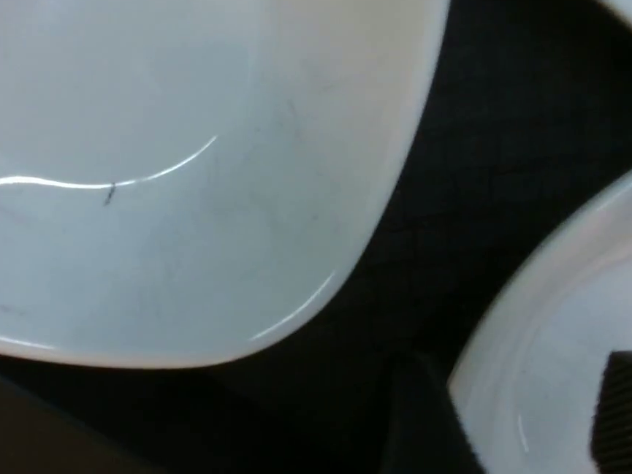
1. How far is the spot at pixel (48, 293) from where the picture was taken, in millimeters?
The camera is 123 millimeters from the spot at pixel (48, 293).
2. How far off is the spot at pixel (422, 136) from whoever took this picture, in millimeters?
It's 155 millimeters away.
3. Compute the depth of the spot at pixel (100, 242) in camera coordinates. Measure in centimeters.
About 13.1 centimeters from the camera.
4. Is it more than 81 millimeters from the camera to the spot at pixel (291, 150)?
Yes.
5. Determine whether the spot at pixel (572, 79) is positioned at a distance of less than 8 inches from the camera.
Yes.
